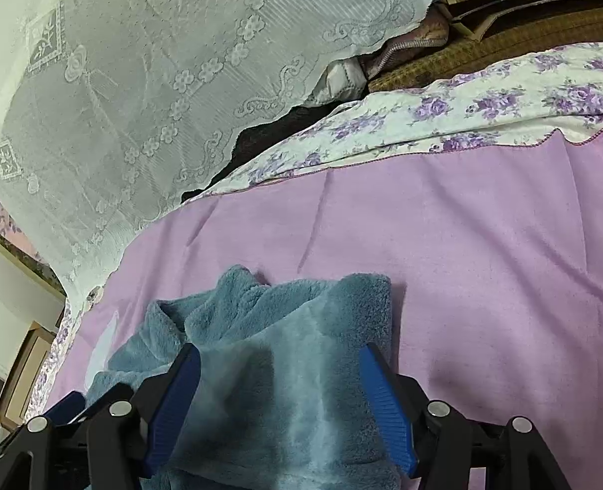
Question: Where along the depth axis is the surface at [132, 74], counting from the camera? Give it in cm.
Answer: Depth: 46.5 centimeters.

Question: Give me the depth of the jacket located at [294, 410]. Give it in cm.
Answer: The camera is 16.6 centimeters from the jacket located at [294, 410].

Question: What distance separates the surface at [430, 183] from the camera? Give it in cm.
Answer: Looks like 23.1 centimeters.

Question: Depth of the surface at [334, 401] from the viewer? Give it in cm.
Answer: Somewhere near 14.1 centimeters.

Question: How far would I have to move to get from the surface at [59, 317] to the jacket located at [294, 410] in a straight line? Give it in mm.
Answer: Roughly 1789 millimeters.

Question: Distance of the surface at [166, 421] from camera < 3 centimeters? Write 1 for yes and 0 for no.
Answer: 0

